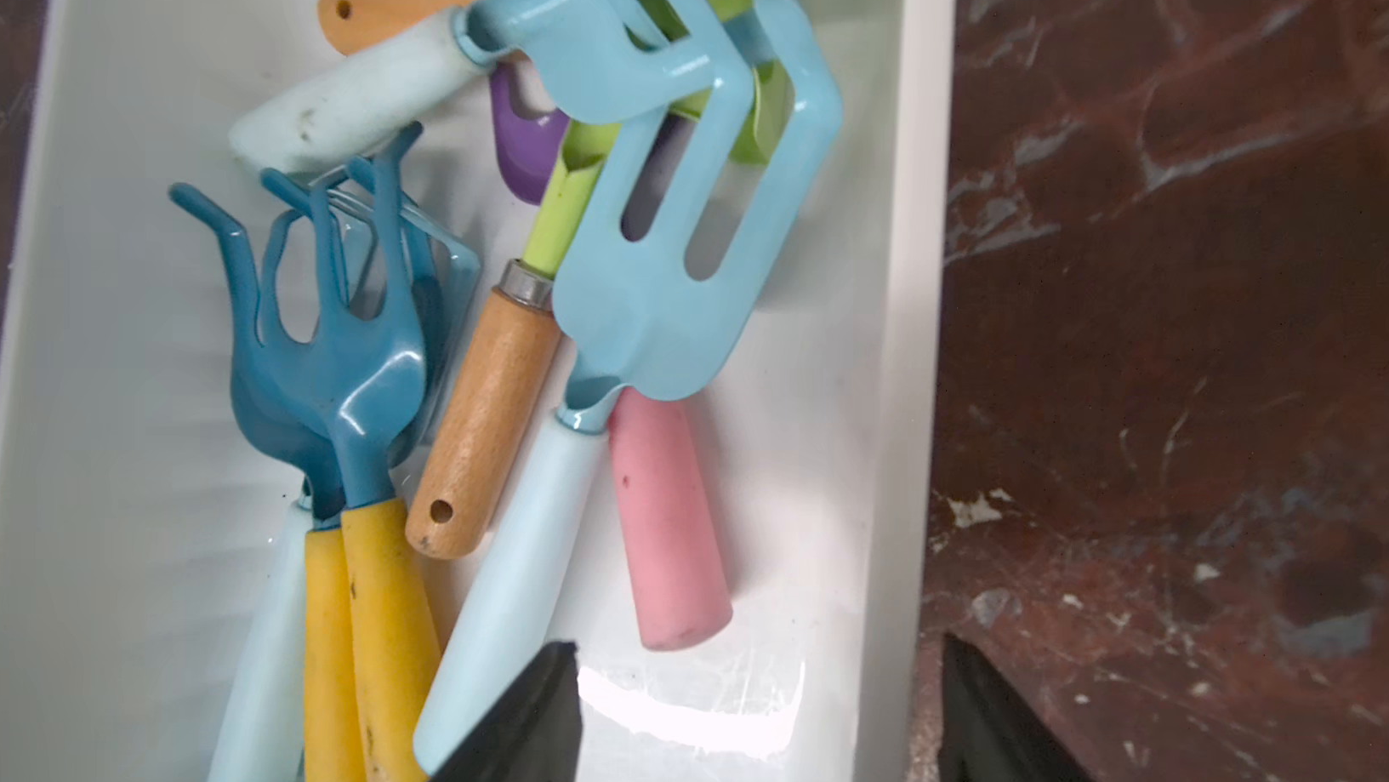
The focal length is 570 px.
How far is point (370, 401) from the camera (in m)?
0.176
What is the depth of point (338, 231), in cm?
18.6
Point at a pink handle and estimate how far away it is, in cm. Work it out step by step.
Location: (678, 573)
Endpoints: (622, 524), (709, 509)
Size in pixels = sqrt((709 - 622)^2 + (524 - 509)^2) = 88 px
Actual size ≈ 2.3 cm
Distance from the camera = focal length * actual size / size in pixels = 570 * 2.3 / 88 = 14.9 cm
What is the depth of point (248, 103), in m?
0.200
